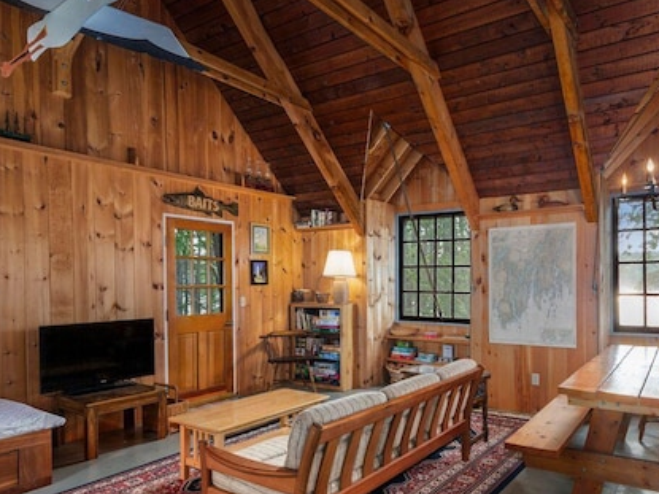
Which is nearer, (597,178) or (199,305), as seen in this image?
(597,178)

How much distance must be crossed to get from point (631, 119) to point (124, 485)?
189 inches

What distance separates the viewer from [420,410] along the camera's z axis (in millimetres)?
2902

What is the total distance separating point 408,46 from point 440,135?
95 centimetres

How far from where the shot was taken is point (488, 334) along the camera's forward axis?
5.10m

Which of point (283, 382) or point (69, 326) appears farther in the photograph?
point (283, 382)

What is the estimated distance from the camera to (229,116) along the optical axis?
20.0 feet

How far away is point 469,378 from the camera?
3303 mm

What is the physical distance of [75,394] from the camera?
167 inches

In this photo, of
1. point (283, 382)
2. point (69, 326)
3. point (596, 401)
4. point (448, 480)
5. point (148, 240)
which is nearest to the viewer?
point (596, 401)

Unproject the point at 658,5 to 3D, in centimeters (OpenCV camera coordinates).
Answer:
(233, -171, 324)

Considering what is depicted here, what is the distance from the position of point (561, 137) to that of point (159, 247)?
4117 mm

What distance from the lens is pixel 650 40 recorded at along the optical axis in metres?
3.39

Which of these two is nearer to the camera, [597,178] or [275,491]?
[275,491]

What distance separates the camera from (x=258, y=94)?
5.12 meters

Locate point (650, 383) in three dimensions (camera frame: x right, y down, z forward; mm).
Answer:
(1699, 722, 2311)

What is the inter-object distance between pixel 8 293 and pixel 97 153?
1.48m

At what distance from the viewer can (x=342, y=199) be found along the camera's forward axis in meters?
5.89

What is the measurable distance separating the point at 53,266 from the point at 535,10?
4379 mm

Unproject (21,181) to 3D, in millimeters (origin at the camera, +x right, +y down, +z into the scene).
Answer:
(-2498, -518, 4373)

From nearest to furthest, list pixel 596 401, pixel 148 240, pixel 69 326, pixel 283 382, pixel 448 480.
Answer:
1. pixel 596 401
2. pixel 448 480
3. pixel 69 326
4. pixel 148 240
5. pixel 283 382

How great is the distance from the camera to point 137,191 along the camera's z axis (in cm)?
511

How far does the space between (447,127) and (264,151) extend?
8.76 feet
